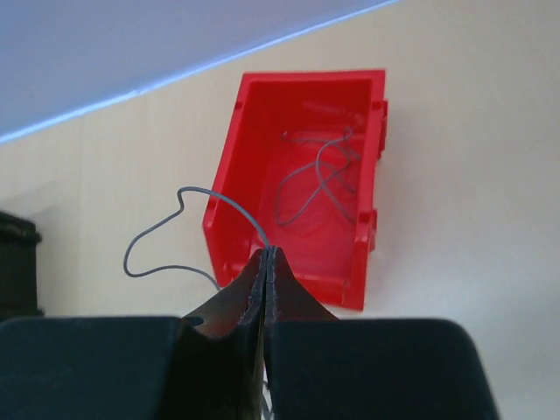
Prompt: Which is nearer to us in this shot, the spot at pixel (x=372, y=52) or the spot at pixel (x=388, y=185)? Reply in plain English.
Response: Between the spot at pixel (x=372, y=52) and the spot at pixel (x=388, y=185), the lens is nearest to the spot at pixel (x=388, y=185).

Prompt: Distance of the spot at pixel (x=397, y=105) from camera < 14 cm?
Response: no

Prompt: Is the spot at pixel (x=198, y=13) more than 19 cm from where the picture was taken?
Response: yes

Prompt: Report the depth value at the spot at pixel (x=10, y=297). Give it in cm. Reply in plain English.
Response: From the look of it, the spot at pixel (x=10, y=297) is 32.9 cm from the camera.

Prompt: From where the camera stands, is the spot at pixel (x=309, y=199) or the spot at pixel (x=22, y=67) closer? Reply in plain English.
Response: Depth-wise, of the spot at pixel (x=309, y=199) and the spot at pixel (x=22, y=67), the nearer is the spot at pixel (x=309, y=199).

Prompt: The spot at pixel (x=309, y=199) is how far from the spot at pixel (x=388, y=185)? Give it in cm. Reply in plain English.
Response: The Euclidean distance from the spot at pixel (x=388, y=185) to the spot at pixel (x=309, y=199) measures 7.2 cm.

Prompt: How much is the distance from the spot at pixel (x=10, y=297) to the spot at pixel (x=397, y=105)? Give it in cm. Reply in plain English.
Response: The actual distance between the spot at pixel (x=10, y=297) and the spot at pixel (x=397, y=105) is close to 41.8 cm.

